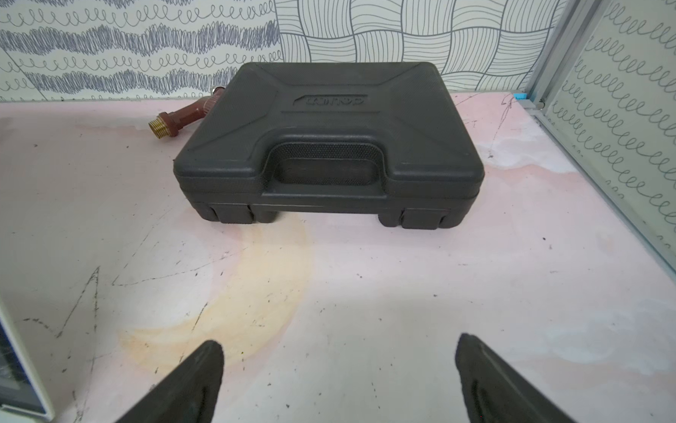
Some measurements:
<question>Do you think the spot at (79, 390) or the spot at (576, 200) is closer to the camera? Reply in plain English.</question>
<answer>Out of the spot at (79, 390) and the spot at (576, 200), closest to the camera is the spot at (79, 390).</answer>
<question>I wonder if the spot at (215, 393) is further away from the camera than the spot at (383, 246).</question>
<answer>no</answer>
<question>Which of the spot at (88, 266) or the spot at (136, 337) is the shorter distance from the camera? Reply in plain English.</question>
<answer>Looking at the spot at (88, 266) and the spot at (136, 337), what sits nearer the lens is the spot at (136, 337).</answer>
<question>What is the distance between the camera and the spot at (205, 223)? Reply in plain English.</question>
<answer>The estimated depth of the spot at (205, 223) from the camera is 232 millimetres.</answer>
